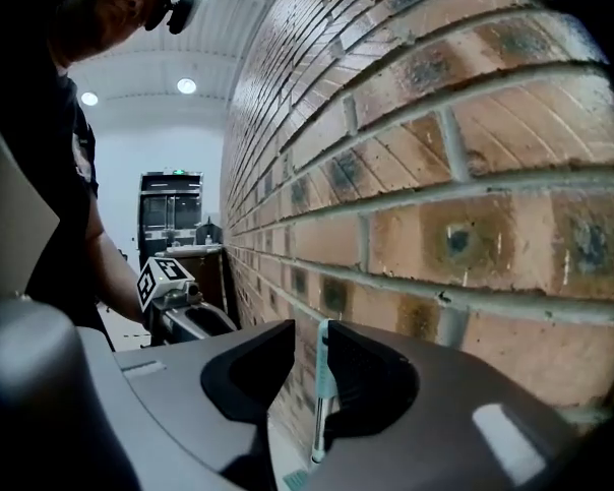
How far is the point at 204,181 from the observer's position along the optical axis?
144.46 inches

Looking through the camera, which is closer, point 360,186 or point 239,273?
point 360,186

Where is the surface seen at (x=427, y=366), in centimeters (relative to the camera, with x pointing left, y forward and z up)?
(-5.2, 4.5, -5.3)

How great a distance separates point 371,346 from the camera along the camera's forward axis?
0.073 metres

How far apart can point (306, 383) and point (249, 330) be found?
0.229 metres

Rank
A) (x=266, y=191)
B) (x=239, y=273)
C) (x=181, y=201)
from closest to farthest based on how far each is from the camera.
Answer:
1. (x=266, y=191)
2. (x=239, y=273)
3. (x=181, y=201)

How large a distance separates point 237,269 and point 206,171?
4363 millimetres

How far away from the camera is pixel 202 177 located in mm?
3633

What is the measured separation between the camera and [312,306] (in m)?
0.184

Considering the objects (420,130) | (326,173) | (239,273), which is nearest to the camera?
(420,130)

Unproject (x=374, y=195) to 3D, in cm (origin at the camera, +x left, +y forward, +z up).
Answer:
(-5.0, 10.5, 3.7)

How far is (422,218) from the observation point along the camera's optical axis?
3.05 inches

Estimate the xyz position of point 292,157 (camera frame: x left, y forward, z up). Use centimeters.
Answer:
(2.2, 21.0, 13.1)

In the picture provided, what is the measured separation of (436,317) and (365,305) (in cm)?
5.6

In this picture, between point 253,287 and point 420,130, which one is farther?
point 253,287

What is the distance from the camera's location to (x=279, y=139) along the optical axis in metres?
0.251

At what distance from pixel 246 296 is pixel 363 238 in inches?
24.49

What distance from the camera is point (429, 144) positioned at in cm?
6.7

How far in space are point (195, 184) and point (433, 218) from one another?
5.071m

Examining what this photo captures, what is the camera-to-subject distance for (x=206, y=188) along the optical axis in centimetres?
371.4

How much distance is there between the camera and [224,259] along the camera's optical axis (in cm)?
140.1

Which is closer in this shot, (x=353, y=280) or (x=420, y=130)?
(x=420, y=130)

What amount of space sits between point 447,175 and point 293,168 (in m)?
0.190
